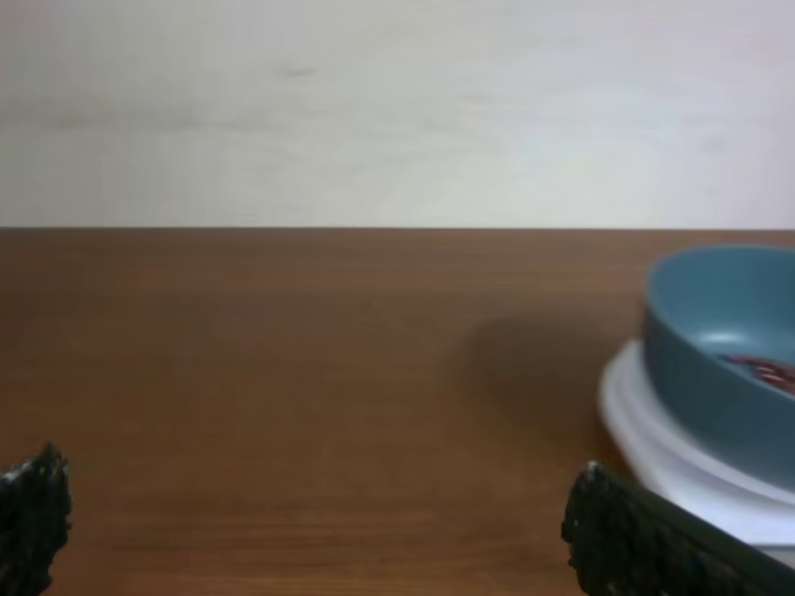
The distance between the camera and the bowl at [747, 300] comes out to 337 mm.
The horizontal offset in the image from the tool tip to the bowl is 266 mm to the right.
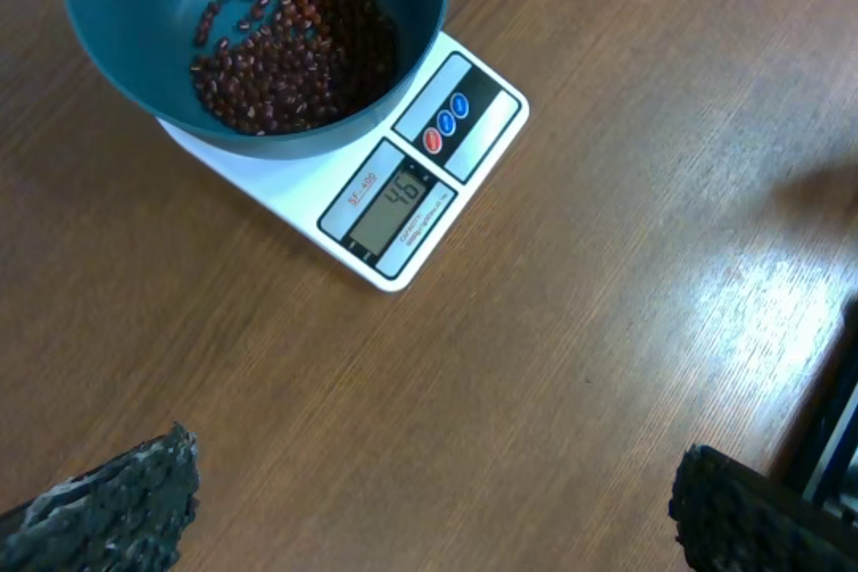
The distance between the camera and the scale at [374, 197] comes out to 302 mm.
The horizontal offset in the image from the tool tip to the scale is 41 mm to the left.
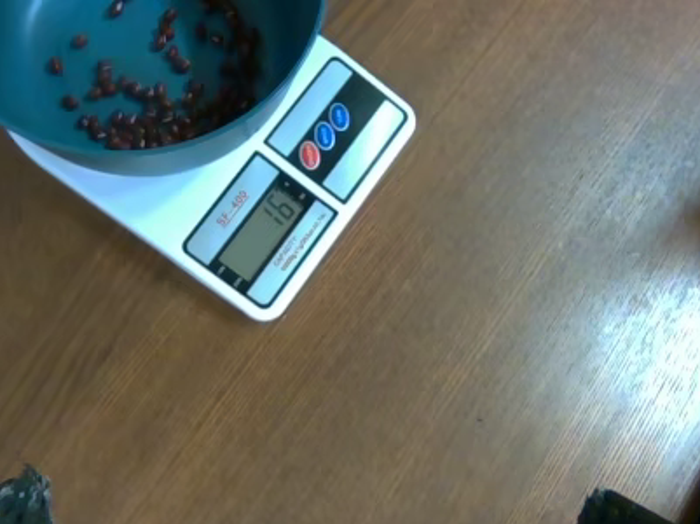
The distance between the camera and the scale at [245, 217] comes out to 301 mm.
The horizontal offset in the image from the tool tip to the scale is 41 mm to the left.
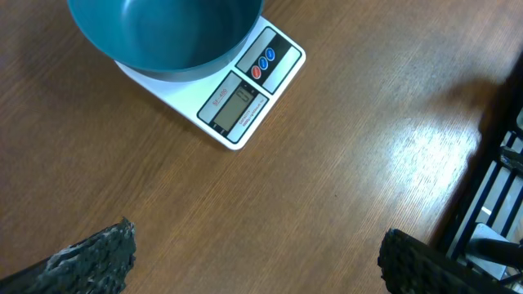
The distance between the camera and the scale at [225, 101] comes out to 301 mm.
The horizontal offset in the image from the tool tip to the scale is 41 mm to the left.
